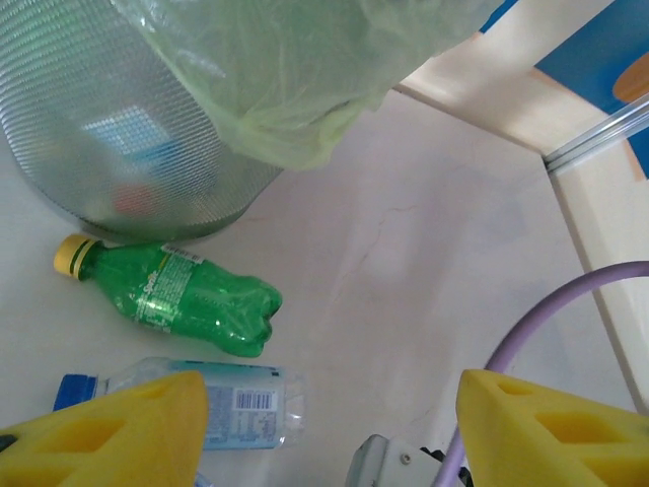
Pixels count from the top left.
**If the image centre were the origin and the x-axis pointed left, would the green bottle @ <169, 289>'s x value be negative or positive?
1. negative 2. positive**
2. positive

**As the camera sees it, are both 'the gripper isn't left of the blue cap @ <77, 388>' and 'the blue cap @ <77, 388> isn't right of the gripper' true?
1. no 2. yes**
2. yes

**Would the horizontal pixel coordinate of the centre be larger than that of the blue cap @ <77, 388>?
1. yes 2. no**
1. yes

